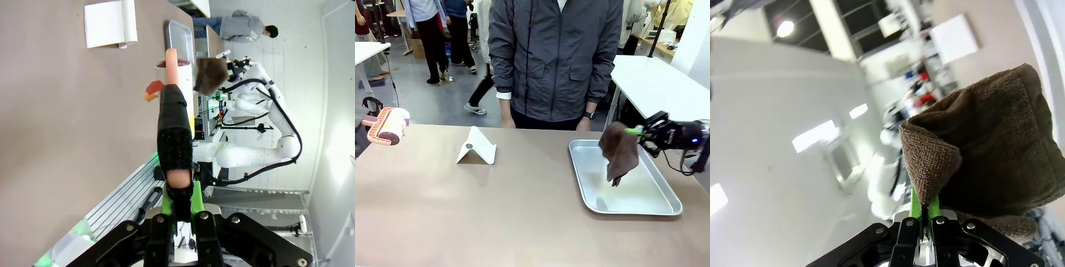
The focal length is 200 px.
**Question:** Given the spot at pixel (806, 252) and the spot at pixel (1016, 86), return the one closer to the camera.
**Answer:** spot at pixel (1016, 86)

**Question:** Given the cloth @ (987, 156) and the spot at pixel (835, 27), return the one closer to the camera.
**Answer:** cloth @ (987, 156)

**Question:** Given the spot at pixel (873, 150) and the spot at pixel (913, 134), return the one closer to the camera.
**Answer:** spot at pixel (913, 134)

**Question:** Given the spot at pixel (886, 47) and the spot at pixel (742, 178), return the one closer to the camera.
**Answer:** spot at pixel (742, 178)

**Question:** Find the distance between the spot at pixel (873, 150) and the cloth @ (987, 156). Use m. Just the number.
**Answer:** 4.51

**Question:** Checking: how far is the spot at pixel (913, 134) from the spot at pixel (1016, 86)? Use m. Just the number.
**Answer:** 0.09

